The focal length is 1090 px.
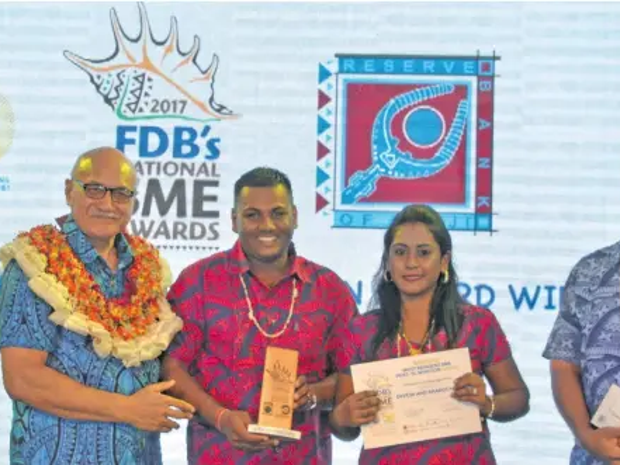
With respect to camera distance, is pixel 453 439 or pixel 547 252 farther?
pixel 547 252

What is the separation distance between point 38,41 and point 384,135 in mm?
1691

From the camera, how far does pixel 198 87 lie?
510 cm

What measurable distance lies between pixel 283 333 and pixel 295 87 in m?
1.64

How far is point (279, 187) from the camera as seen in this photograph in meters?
3.86

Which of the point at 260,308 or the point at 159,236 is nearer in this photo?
the point at 260,308

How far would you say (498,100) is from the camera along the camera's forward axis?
509 centimetres

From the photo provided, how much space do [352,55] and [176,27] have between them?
835 mm

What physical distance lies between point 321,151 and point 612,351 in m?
1.92

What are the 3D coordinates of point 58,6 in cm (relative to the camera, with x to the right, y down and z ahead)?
(-119, -107, 514)

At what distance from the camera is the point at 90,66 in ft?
16.8

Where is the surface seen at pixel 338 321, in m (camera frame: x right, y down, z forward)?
(0.10, 0.32, 3.93)

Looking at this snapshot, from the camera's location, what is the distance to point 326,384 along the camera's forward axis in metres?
3.79

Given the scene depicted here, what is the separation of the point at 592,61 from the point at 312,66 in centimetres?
129

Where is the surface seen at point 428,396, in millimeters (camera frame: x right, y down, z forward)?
(382, 533, 3556)

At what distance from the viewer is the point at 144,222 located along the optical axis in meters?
5.10

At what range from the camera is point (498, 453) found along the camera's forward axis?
199 inches

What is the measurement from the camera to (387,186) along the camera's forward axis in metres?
5.07

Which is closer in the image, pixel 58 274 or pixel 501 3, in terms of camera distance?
pixel 58 274

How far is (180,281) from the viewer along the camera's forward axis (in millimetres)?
3953

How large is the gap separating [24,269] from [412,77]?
231 centimetres
